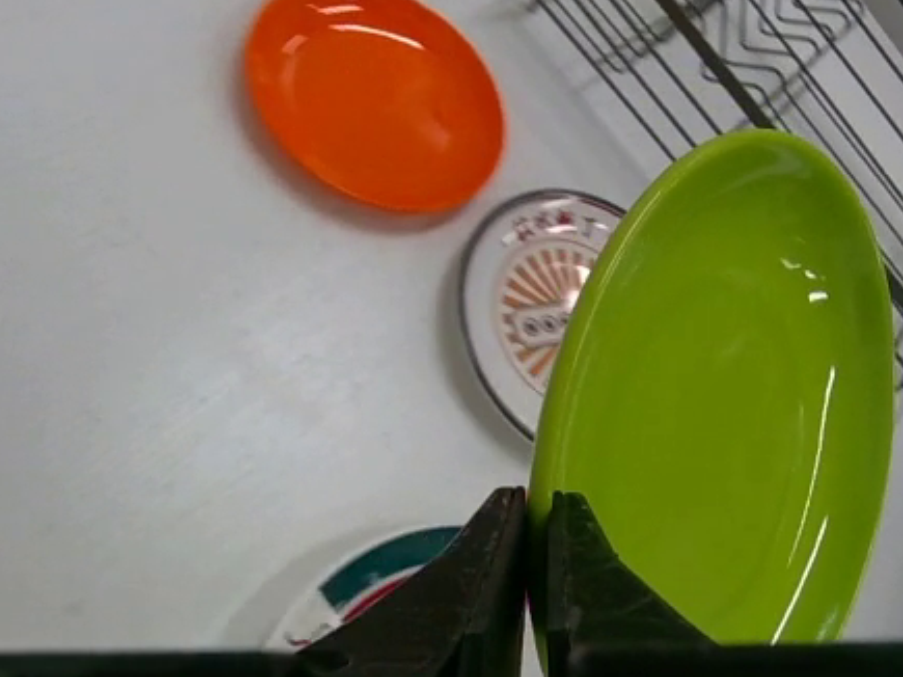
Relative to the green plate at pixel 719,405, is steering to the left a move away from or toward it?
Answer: Away from.
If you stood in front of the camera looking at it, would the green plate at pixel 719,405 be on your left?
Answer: Yes.
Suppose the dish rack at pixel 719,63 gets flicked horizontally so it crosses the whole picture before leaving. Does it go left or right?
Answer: Left.
